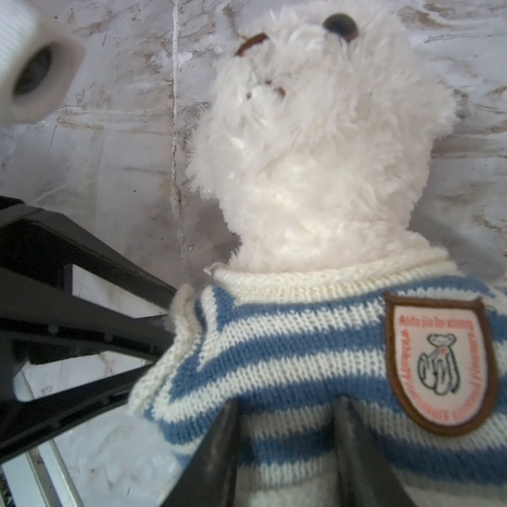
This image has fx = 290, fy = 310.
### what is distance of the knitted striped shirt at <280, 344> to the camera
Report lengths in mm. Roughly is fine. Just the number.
93

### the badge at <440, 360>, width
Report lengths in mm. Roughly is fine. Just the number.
32

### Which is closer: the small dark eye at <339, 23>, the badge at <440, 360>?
badge

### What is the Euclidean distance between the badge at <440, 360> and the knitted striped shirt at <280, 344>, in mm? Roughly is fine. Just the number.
49

